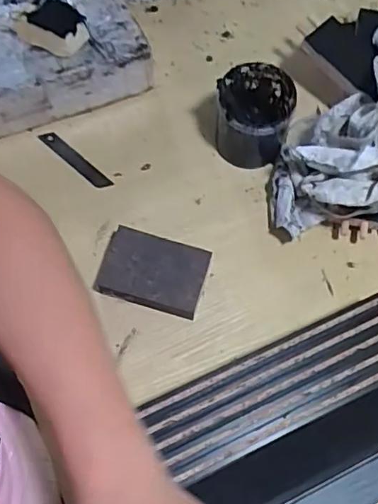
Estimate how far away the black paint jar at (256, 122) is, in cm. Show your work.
Opposite edges: (256, 62), (256, 169)
Actual span ≈ 11.5 cm
Apparent span = 169 - 62 = 107 px
Focal length ≈ 540 px
Depth = focal length * actual span / apparent span = 540 * 11.5 / 107 = 58.0 cm
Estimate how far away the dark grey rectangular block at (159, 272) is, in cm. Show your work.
Opposite edges: (102, 256), (202, 286)
Actual span ≈ 10.4 cm
Apparent span = sqrt((202 - 102)^2 + (286 - 256)^2) = 104 px
Depth = focal length * actual span / apparent span = 540 * 10.4 / 104 = 54.0 cm
